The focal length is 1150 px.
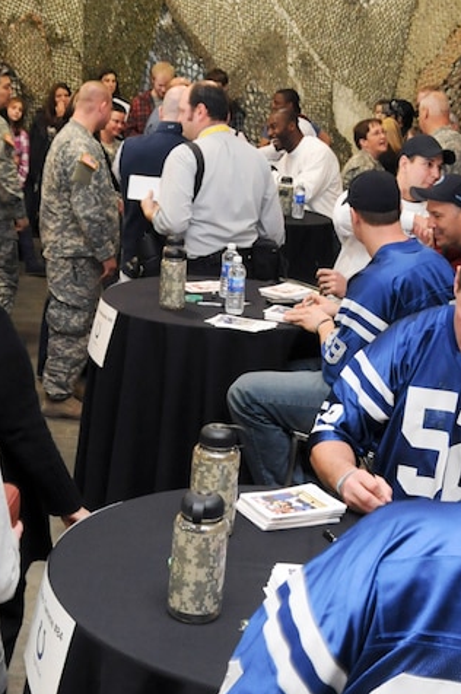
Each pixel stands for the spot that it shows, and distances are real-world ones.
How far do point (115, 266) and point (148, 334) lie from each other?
2.30 metres

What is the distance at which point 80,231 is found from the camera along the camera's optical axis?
5560mm

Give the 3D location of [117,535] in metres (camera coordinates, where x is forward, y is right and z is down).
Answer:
(2.17, -0.21, 0.36)

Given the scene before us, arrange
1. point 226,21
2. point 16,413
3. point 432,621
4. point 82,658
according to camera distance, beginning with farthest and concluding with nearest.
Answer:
point 226,21 > point 16,413 > point 82,658 > point 432,621

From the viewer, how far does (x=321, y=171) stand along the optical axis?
6921 millimetres

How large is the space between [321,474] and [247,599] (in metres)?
0.63

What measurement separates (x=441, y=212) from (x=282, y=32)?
23.0 ft

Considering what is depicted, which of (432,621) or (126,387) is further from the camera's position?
(126,387)

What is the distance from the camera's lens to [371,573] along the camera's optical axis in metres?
1.29

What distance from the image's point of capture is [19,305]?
25.6 feet

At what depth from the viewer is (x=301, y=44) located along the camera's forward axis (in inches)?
412

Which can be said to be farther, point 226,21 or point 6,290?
point 226,21

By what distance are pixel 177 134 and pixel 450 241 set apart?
233 cm

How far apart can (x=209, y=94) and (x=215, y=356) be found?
136 cm

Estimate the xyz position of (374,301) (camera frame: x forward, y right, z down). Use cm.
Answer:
(324, 40, -13)

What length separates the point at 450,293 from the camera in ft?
10.7

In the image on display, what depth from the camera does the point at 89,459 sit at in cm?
425

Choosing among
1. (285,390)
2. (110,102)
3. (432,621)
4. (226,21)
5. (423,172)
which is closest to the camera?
(432,621)

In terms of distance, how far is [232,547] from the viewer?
7.13ft

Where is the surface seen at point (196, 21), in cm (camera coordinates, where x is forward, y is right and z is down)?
(1048, -31, -293)

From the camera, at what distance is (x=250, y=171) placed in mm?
4932

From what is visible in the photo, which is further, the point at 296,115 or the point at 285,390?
the point at 296,115

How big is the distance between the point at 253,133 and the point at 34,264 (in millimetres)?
3315
